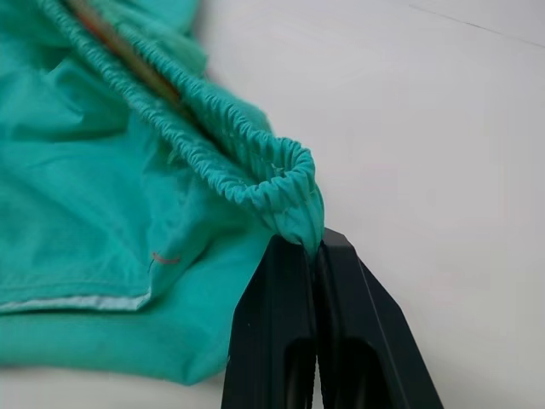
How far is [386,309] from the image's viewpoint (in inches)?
2.53

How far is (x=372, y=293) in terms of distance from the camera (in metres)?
0.066

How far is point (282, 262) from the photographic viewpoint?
69 millimetres

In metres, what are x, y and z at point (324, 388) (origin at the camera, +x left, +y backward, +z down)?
(-0.011, -0.068, 0.038)

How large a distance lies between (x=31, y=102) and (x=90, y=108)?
0.031m

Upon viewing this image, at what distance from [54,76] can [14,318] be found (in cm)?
11.4

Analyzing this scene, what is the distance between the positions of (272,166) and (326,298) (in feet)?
0.116

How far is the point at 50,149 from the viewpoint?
6.35 inches

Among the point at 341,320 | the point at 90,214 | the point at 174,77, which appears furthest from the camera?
the point at 90,214

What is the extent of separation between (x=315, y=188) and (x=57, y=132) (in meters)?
0.146

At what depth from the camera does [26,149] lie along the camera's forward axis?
0.162 metres

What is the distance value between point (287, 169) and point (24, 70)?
0.170 meters

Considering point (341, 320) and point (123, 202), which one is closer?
point (341, 320)

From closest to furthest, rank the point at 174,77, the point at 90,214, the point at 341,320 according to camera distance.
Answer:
the point at 341,320 < the point at 174,77 < the point at 90,214

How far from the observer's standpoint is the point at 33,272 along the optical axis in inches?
5.14

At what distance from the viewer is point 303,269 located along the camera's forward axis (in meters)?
0.068

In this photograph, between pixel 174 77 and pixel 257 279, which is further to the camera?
pixel 174 77

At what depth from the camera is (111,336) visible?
11.7cm

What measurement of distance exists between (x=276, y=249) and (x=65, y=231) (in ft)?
0.365

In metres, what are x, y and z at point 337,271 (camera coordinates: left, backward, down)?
(-0.014, -0.069, 0.014)

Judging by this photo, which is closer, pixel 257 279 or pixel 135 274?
pixel 257 279

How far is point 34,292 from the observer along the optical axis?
126 mm

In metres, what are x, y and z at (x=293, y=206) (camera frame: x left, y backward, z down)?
(-0.005, -0.076, 0.000)
